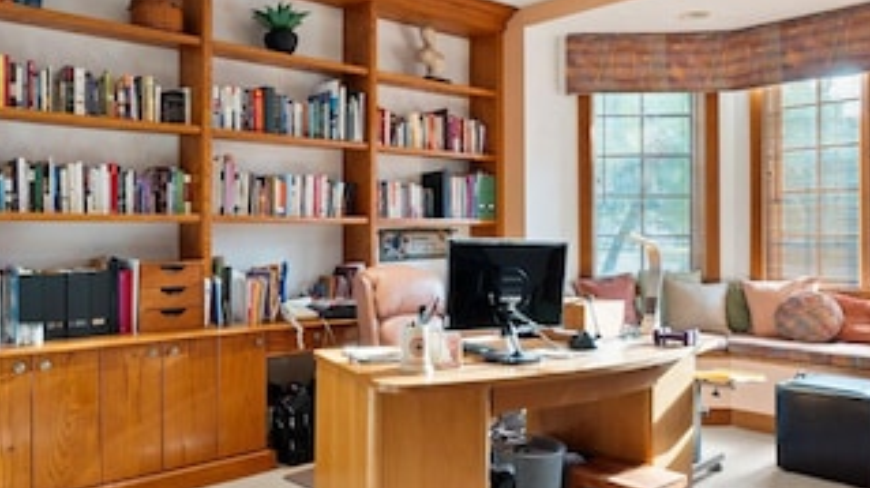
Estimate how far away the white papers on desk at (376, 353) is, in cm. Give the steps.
Opposite edges: (344, 354), (401, 354)
Actual size ≈ 21.0 cm
Apparent size = 401 - 344 = 57 px
Focal length ≈ 790 px
Depth = focal length × actual size / apparent size = 790 × 21.0 / 57 = 291.1 cm
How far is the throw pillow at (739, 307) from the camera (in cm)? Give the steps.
Opposite edges: (734, 280), (740, 333)
Actual size ≈ 36.1 cm
Apparent size = √((740 - 734)² + (333 - 280)²) = 53 px
Depth = focal length × actual size / apparent size = 790 × 36.1 / 53 = 538.1 cm
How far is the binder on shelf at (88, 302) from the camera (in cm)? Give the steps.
Opposite edges: (91, 268), (91, 336)
Actual size ≈ 29.4 cm
Apparent size = 336 - 268 = 68 px
Depth = focal length × actual size / apparent size = 790 × 29.4 / 68 = 341.6 cm
